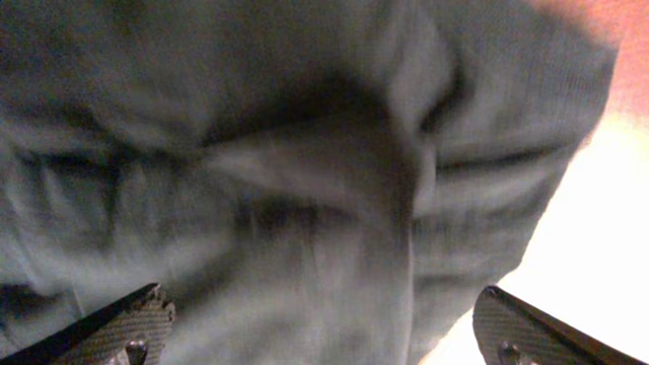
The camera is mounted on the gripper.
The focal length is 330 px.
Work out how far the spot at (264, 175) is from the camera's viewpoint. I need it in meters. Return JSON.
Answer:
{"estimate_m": 0.137}
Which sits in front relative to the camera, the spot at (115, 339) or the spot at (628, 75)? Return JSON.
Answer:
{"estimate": "spot at (115, 339)"}
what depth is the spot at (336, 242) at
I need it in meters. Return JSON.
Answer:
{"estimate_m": 0.149}
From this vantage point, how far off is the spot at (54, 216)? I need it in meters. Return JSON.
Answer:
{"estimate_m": 0.138}
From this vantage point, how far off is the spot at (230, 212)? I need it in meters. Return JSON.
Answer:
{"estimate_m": 0.144}
